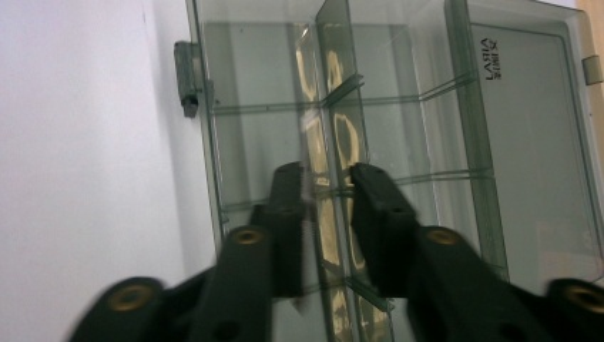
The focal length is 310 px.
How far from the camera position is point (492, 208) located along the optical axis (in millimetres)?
150

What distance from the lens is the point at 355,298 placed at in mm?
165

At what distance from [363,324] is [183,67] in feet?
0.494

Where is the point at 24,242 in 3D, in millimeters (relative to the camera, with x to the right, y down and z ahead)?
(-118, 31, 131)

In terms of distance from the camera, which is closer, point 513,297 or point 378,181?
point 513,297

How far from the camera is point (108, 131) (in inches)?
5.59

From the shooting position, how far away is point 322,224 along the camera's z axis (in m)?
0.166

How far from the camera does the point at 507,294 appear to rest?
54 millimetres

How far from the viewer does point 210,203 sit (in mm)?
152

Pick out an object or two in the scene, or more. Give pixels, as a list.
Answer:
- thin clear divider [332, 86]

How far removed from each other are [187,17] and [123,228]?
10.7 cm

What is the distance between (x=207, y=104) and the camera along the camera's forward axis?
0.119 m

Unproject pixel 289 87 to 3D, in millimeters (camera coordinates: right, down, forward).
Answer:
(-6, -44, 166)

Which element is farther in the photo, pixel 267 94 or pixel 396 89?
pixel 396 89

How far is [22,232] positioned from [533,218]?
0.930ft

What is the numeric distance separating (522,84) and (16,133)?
286 millimetres

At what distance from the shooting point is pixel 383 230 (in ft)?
0.255

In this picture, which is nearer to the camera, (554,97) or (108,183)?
(108,183)
